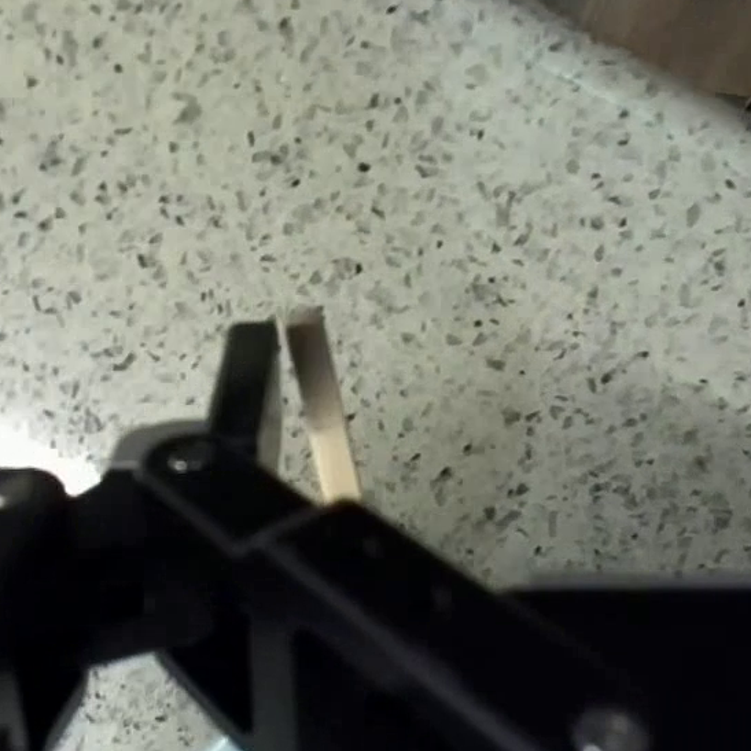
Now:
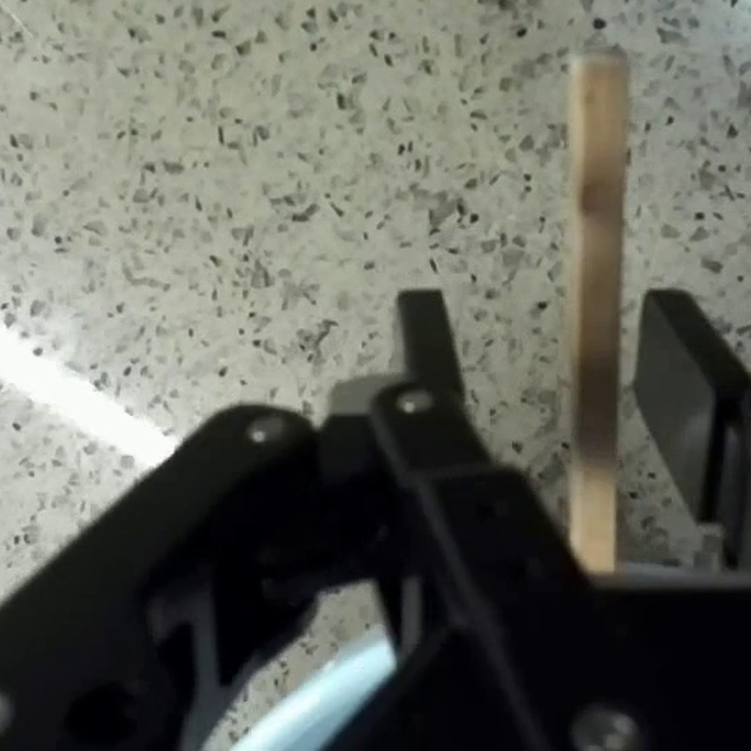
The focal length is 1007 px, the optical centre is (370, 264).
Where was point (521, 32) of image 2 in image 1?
[294, 183]
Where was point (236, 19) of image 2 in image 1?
[34, 199]
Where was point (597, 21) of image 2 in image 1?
[362, 165]
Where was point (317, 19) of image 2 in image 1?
[109, 192]
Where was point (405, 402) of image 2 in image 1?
on the gripper
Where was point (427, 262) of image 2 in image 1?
hidden
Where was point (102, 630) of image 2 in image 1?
on the gripper
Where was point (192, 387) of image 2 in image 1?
hidden
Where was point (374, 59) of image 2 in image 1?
[165, 221]
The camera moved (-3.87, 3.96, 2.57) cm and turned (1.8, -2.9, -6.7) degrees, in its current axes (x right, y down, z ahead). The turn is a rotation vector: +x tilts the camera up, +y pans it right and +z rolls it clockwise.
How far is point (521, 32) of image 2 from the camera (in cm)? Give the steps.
Match in image 1: (294, 183)
Lens distortion: small
Without the rotation = (294, 183) rotated by (-1.8, 2.9, 6.7) degrees = (353, 210)
Parallax in y = 210 − 32 = 178 px
Pixels from centre = 210 − 264 = -54 px
Depth = (focal length × move down − pixels from centre × move ahead) / parallax = (1007 × 3.96 − (-54) × 2.57) / 178 = (3987.72 − (-138.78)) / 178 = 4126.5 / 178 = 23.2 cm
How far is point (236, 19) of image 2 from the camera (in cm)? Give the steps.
Match in image 1: (34, 199)
Lens distortion: small
Without the rotation = (34, 199) rotated by (-1.8, 2.9, 6.7) degrees = (98, 196)
Parallax in y = 196 − 19 = 177 px
Pixels from centre = 196 − 264 = -68 px
Depth = (focal length × move down − pixels from centre × move ahead) / parallax = (1007 × 3.96 − (-68) × 2.57) / 177 = (3987.72 − (-174.76)) / 177 = 4162.48 / 177 = 23.5 cm
